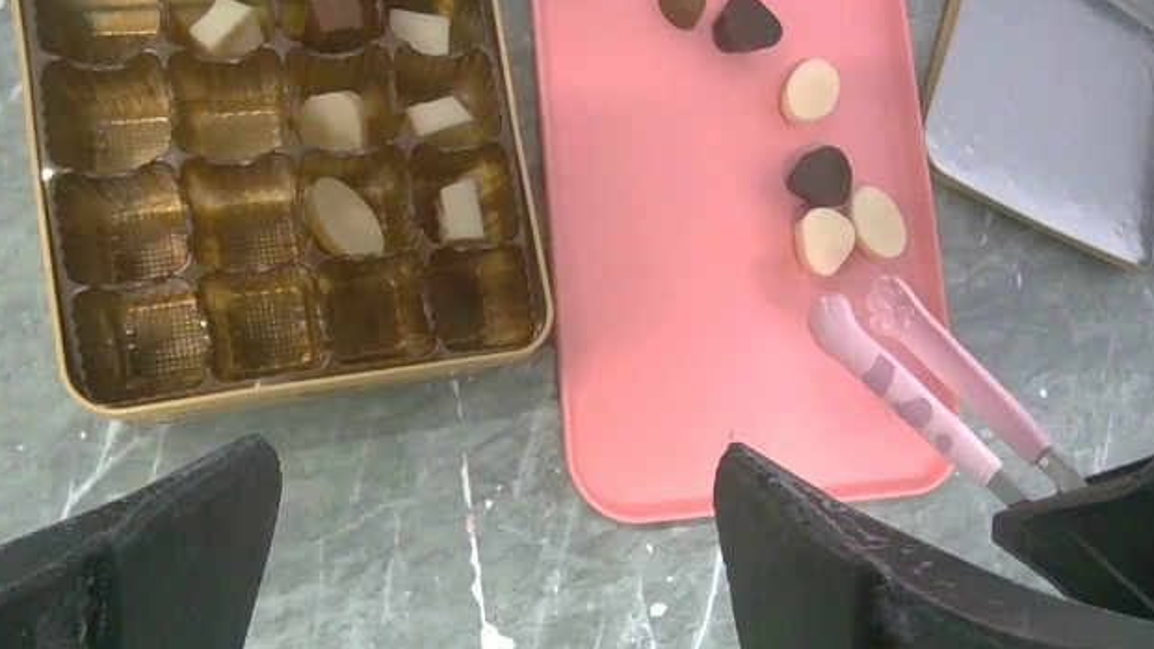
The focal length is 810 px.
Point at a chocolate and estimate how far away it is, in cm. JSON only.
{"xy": [824, 240], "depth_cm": 40.8}
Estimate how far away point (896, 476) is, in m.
0.422
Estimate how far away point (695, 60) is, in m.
0.421
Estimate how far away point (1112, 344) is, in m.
0.477
